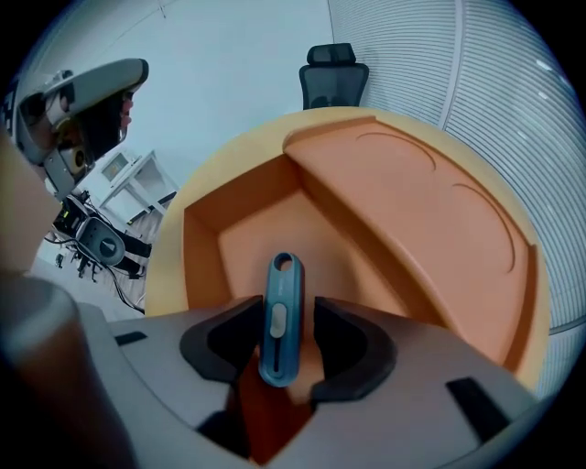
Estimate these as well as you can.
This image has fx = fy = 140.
<question>In this photo, does the blue utility knife lie less than 40 millimetres from the point the shot was taken from?</question>
<answer>Nope.</answer>
<question>What is the depth value of the box floor near (240, 234)? No need to be exact. Spell it out.</question>
<answer>One hundred sixty-two millimetres.</answer>
